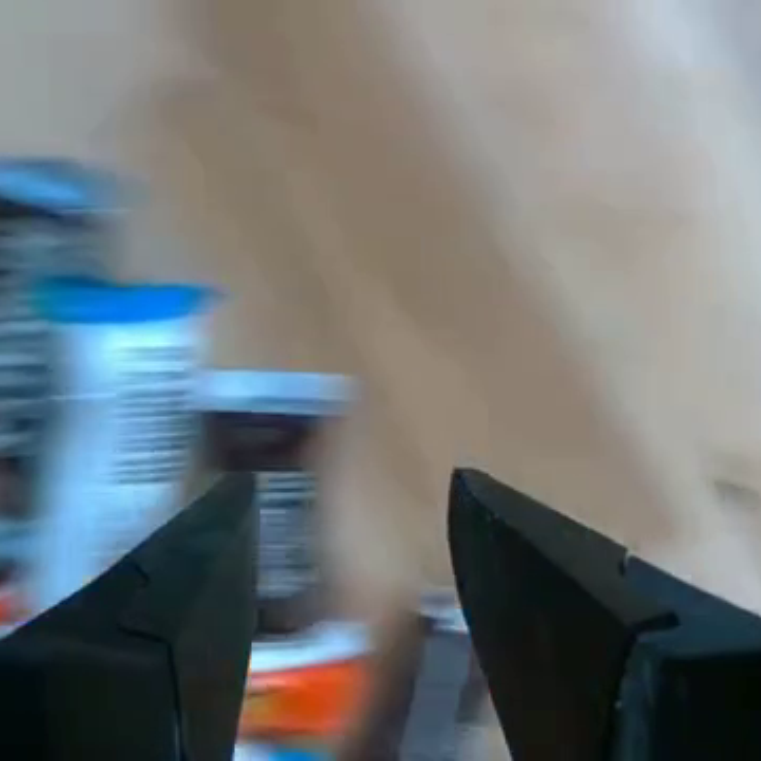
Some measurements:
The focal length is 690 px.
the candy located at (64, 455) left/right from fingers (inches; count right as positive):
-2.4
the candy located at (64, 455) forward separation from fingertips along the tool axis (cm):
3.4
